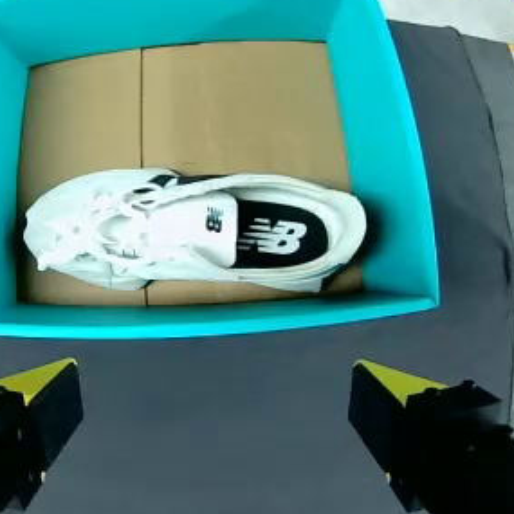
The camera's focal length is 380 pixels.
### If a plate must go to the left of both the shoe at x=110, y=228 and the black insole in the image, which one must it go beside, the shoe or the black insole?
the shoe

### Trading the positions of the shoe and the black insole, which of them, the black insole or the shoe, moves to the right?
the shoe

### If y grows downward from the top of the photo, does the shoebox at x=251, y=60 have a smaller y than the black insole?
yes

